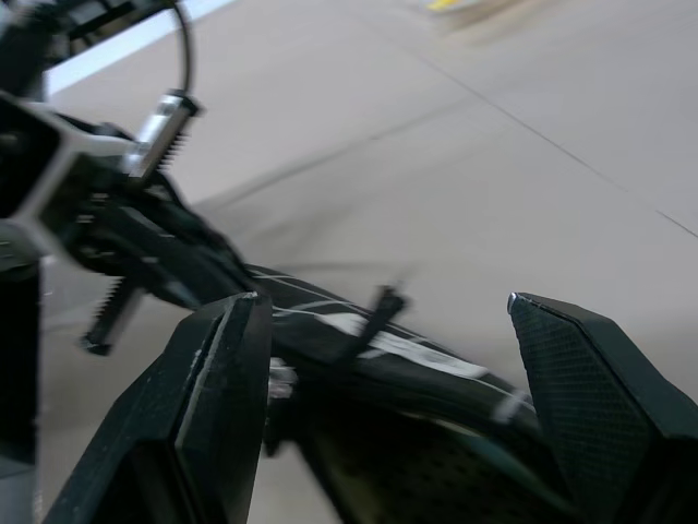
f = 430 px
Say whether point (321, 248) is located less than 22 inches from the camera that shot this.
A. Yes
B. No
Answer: A
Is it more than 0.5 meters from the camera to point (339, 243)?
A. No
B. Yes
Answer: A
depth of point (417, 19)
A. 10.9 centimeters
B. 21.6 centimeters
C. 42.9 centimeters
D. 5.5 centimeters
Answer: C
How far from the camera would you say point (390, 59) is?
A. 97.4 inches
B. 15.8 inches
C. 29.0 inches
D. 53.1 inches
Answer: B
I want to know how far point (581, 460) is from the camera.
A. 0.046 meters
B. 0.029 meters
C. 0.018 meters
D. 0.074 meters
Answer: D
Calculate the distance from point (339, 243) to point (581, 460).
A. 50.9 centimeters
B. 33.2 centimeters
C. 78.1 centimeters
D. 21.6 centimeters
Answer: D
